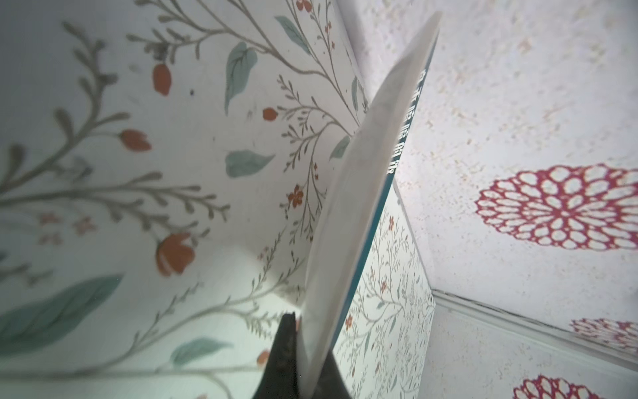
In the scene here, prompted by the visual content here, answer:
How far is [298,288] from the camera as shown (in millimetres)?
152

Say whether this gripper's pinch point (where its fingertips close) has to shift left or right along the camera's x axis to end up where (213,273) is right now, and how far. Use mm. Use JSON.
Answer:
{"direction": "left", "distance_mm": 40}

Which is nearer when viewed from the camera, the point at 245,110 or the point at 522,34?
the point at 245,110

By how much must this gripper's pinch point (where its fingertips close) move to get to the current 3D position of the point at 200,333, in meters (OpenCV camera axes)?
(-0.045, 0.007, 0.008)

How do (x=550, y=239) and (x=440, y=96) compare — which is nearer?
(x=440, y=96)

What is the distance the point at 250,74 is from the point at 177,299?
0.332 ft

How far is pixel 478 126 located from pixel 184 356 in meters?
0.300

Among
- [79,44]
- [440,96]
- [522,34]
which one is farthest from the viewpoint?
[440,96]

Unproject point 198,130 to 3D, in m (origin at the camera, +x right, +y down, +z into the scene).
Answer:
(-0.042, -0.026, 0.093)

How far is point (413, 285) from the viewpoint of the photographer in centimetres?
40.4

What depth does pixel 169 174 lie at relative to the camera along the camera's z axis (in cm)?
8.7

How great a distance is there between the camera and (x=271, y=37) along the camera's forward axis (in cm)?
11.6

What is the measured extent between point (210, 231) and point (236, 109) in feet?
0.179

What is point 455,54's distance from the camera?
0.188m

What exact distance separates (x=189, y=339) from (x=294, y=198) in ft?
0.278

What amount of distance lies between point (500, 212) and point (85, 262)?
0.426 metres

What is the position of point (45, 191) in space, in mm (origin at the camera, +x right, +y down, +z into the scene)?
(-72, -2, 63)

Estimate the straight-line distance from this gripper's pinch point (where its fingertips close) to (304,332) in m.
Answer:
0.029

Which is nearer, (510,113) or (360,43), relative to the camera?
(360,43)

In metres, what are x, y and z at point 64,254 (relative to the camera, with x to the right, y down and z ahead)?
(-0.071, 0.016, 0.067)

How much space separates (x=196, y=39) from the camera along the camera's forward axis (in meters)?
0.090

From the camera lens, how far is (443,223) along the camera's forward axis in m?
0.393

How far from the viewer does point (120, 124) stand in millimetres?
74

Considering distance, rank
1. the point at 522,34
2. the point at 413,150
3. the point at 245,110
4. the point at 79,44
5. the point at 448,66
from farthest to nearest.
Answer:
the point at 413,150 > the point at 448,66 > the point at 522,34 > the point at 245,110 > the point at 79,44

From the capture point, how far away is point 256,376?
13.1cm

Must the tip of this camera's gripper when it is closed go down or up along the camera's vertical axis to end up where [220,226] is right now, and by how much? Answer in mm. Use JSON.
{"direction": "up", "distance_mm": 38}

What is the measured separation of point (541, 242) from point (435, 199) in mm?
154
